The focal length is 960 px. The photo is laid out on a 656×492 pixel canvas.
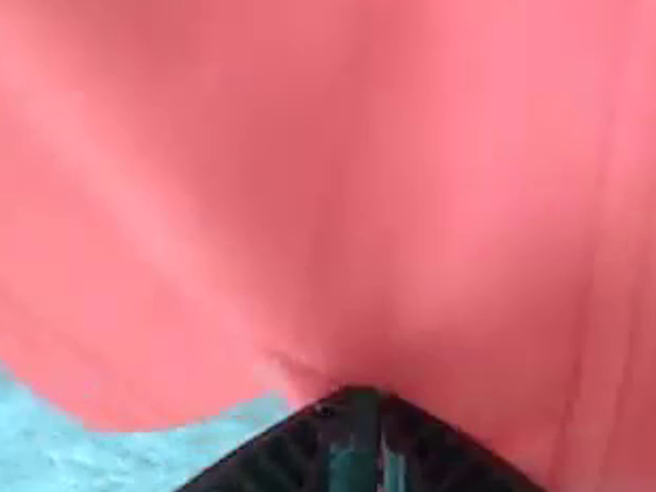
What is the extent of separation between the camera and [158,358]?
151mm

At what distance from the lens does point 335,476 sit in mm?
119

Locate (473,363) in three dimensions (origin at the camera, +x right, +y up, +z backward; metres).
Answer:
(0.021, -0.017, -0.137)

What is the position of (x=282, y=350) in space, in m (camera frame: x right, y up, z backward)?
(-0.006, -0.015, -0.138)

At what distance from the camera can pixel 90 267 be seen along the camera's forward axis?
0.462 feet

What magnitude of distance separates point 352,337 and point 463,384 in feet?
0.059

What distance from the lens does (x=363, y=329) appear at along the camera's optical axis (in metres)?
0.136

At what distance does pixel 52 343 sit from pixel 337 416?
0.172 ft

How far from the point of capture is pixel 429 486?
0.367ft

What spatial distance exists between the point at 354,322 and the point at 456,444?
25mm

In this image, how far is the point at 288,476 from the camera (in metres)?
0.114

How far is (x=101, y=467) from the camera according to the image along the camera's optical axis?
0.170m

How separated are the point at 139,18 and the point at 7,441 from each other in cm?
8.8

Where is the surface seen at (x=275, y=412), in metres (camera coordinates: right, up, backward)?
(-0.008, -0.025, -0.147)

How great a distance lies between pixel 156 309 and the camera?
0.142m

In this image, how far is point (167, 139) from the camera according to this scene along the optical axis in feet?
0.404
